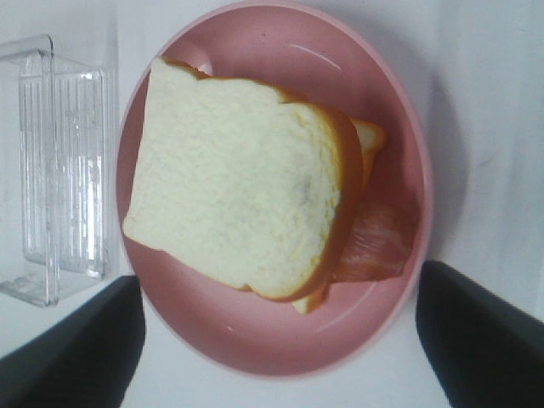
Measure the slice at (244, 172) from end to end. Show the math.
Real size ~ 9.8 cm
Endpoints: (214, 279), (269, 86)
Size in pixels = sqrt((269 - 214)**2 + (279 - 86)**2) = 201 px
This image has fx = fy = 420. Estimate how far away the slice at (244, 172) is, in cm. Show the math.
Depth = focal length * real size / size in pixels = 420 * 9.8 / 201 = 20.5 cm
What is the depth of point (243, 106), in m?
0.20
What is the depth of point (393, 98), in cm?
20.1
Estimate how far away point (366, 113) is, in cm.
21.6
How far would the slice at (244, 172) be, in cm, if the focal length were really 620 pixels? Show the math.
Depth = focal length * real size / size in pixels = 620 * 9.8 / 201 = 30.2 cm
